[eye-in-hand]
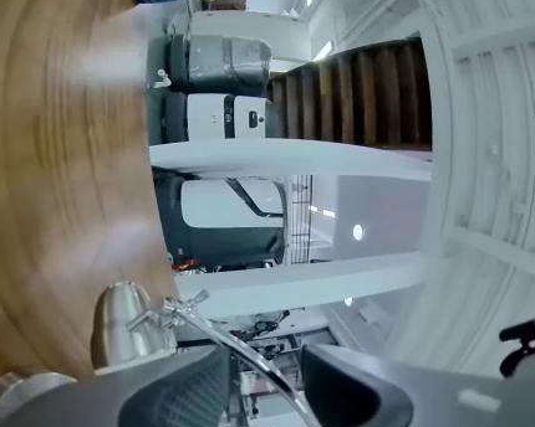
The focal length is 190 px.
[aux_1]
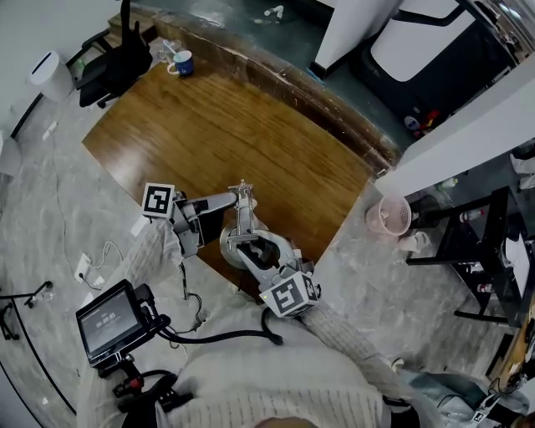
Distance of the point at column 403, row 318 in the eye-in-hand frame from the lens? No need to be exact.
1.4 m.
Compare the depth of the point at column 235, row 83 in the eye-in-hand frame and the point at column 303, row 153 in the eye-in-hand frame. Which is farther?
The point at column 235, row 83 in the eye-in-hand frame.
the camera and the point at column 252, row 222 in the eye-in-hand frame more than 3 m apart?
No.
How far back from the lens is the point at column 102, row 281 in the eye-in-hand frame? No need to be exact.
0.2 m.
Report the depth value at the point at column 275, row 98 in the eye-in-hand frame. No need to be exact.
2.6 m.
